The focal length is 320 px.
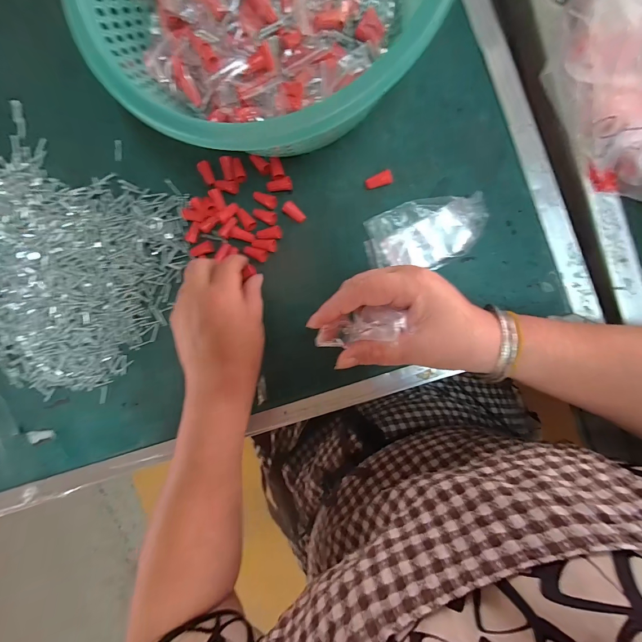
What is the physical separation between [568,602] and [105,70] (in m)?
0.415

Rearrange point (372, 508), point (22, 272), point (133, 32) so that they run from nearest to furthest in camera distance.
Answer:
point (372, 508) → point (133, 32) → point (22, 272)

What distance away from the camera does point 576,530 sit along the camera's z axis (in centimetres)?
16.3

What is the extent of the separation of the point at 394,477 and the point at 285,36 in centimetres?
39.7

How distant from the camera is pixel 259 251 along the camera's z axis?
1.043 feet

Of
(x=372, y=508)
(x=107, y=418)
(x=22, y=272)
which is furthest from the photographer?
(x=107, y=418)

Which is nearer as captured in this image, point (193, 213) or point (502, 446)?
point (502, 446)

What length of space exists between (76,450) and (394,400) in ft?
1.241

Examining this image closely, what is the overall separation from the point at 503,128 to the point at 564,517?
12.05 inches

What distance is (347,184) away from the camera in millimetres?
311

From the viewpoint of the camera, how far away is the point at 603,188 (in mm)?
265

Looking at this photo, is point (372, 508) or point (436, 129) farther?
point (436, 129)

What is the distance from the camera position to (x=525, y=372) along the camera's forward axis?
0.751 ft

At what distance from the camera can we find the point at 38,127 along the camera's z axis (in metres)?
0.359

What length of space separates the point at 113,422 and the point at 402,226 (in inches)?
14.69

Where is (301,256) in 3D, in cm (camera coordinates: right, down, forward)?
(-2.0, -6.5, 32.3)

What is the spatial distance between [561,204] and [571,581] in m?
0.277

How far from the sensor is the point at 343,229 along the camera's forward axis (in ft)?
1.025

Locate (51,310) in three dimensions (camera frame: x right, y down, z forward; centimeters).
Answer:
(-27.4, -1.1, 32.6)

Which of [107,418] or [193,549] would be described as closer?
[193,549]

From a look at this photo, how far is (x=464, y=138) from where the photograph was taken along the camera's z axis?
296mm

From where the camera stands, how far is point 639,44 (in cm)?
22.1

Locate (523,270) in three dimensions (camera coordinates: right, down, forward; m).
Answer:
(0.183, -0.046, 0.289)
